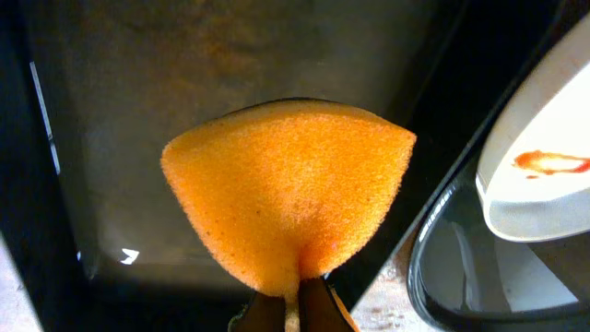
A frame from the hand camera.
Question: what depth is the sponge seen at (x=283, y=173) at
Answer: Roughly 7.3 centimeters.

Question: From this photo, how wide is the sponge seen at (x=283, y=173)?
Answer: That'd be about 5.5 centimeters.

